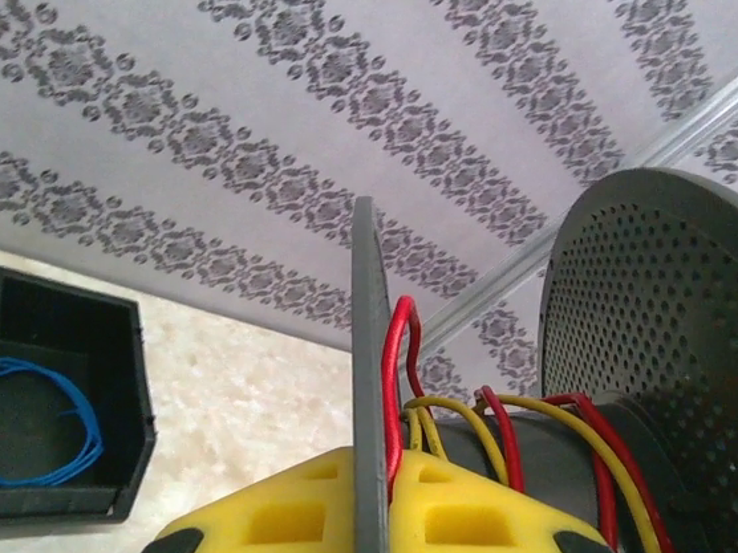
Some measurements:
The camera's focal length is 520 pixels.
Tell me how far into the scene the point at x=17, y=228 sits, measured from the camera. About 498 millimeters.
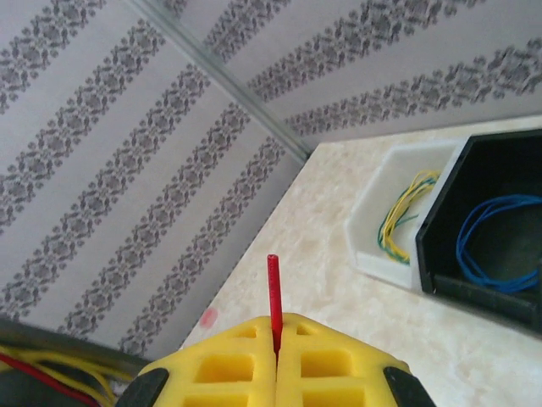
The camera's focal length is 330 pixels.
Tell me how far into the scene the point at x=170, y=379 sits, measured from the camera. About 60 millimeters.
